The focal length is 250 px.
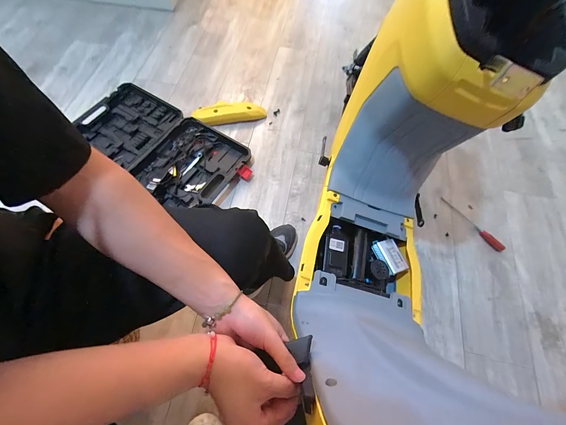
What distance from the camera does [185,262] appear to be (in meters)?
0.299

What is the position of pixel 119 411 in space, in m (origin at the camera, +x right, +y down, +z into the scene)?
(-0.144, 0.175, 0.223)

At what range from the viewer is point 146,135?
971 millimetres

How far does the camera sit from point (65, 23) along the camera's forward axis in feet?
3.913

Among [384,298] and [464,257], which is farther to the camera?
[464,257]

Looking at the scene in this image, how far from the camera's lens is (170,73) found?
46.09 inches

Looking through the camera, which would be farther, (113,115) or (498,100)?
(113,115)

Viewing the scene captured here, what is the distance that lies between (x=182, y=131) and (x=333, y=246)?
0.748 meters

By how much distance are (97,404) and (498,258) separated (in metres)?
1.083

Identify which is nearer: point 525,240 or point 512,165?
point 525,240

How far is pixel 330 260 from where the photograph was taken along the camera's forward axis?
1.900 ft

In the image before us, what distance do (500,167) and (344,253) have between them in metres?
0.967

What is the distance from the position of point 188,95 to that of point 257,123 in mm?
359

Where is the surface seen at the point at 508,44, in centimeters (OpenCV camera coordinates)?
(45.6, -34.1, 51.3)

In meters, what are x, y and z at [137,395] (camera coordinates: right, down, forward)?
(-0.132, 0.166, 0.230)

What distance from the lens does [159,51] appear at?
121.3 cm

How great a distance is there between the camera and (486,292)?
0.827 metres

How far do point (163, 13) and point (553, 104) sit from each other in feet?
6.116

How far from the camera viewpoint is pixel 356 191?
613mm

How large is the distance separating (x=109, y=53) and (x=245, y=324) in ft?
4.670

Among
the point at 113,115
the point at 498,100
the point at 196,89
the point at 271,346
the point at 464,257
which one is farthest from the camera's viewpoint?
the point at 196,89

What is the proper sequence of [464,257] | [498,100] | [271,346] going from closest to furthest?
[271,346] → [498,100] → [464,257]

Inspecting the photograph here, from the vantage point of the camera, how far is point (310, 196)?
3.091 ft
